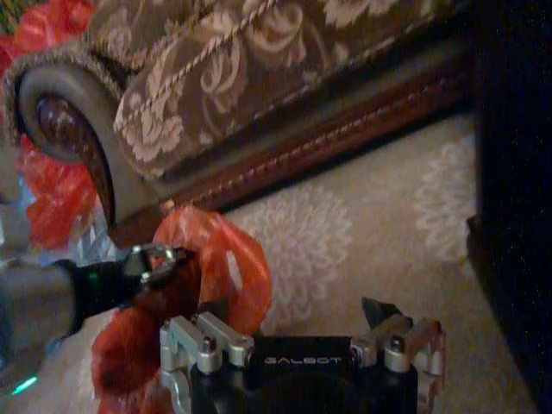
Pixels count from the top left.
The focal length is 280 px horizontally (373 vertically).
Query: Judge whether point (341, 144) lies more than 40 cm away from the camera. True or false?
Result: True.
Query: What distance separates point (465, 264) from the camera? Reply in plain English.
Result: Its depth is about 55.4 cm.
Query: What depth does the camera see point (115, 112) at? Reply in plain English.
Result: It's roughly 87.7 cm from the lens.
Query: Based on this photo, what's the distance between point (188, 22) and point (341, 144)? Reply in plain English.
Result: It comes to 56.7 cm.
Query: distance between point (203, 22) and point (465, 264)? Reply in plain English.
Result: 73.4 cm
Query: What's the distance from my viewpoint to point (58, 122)? Reply in plain English.
Result: Looks like 87.4 cm.
Query: which one closer to camera, point (203, 22) or point (128, 267)? Reply in plain English.
Result: That's point (128, 267).
